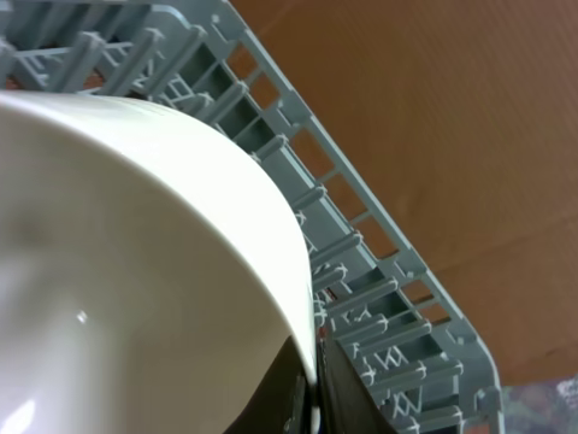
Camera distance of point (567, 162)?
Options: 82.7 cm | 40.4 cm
40.4 cm
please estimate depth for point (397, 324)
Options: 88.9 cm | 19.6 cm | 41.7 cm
41.7 cm
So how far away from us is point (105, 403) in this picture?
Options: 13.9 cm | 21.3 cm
13.9 cm
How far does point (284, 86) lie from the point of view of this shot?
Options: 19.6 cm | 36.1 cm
36.1 cm
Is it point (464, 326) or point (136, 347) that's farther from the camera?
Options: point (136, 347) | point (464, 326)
point (464, 326)
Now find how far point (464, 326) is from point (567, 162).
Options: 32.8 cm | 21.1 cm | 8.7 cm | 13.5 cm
21.1 cm
